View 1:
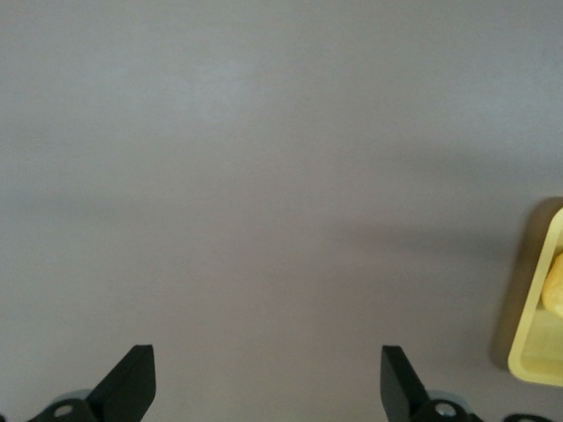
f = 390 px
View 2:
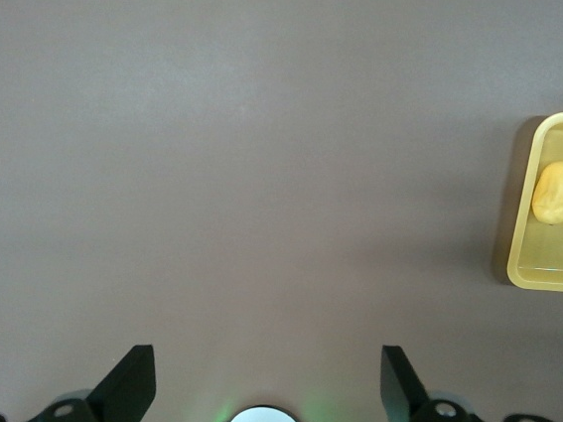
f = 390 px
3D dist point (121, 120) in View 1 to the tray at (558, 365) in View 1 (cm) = 69.5
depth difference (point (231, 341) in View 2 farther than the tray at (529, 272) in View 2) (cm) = 8.9
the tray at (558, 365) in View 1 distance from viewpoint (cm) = 52.0
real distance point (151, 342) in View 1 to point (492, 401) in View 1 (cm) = 52.6
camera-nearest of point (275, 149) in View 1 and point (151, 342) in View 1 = point (275, 149) in View 1
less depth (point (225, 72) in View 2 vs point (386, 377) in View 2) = point (386, 377) in View 2
